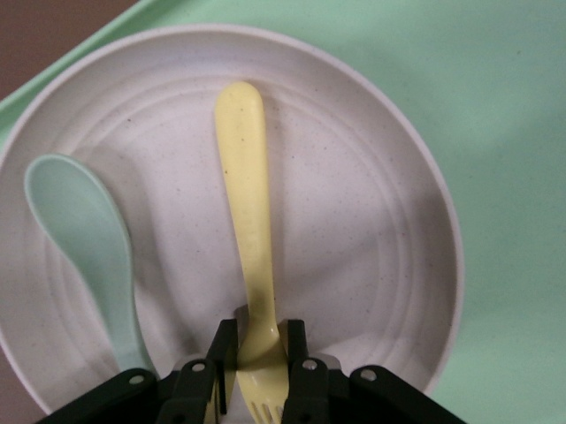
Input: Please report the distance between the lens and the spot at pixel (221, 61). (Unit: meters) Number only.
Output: 0.134
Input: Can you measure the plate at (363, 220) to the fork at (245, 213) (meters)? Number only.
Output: 0.051
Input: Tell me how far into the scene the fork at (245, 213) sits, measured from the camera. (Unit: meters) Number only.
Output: 0.142
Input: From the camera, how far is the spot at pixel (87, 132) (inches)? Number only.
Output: 5.9
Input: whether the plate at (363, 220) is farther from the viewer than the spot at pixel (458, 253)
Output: Yep
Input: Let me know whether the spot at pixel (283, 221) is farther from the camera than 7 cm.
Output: Yep
